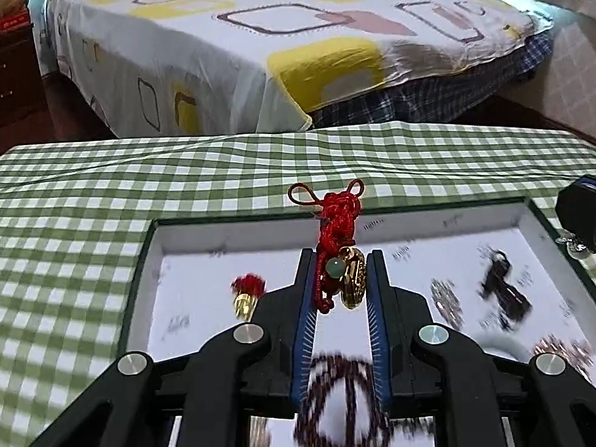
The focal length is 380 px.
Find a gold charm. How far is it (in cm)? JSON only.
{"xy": [354, 278], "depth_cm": 11.1}
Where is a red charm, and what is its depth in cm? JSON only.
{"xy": [341, 208], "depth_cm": 13.1}
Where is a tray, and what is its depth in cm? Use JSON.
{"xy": [436, 250], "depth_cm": 31.3}
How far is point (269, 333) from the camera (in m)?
0.08
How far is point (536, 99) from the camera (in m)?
1.61
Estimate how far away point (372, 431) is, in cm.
18.3
